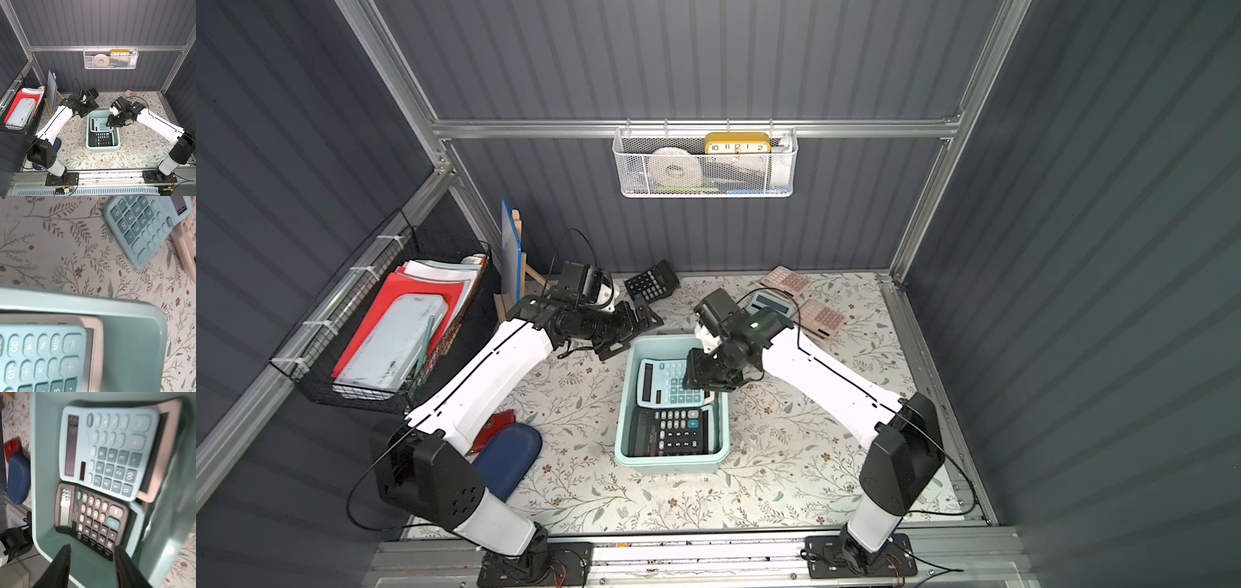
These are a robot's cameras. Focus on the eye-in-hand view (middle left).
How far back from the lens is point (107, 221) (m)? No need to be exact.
0.37 m
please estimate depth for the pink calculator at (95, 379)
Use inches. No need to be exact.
11 in
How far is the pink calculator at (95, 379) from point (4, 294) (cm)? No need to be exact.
17 cm
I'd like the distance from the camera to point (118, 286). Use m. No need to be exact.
0.42 m
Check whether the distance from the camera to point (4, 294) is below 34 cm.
yes
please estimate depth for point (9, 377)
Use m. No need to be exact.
0.21 m
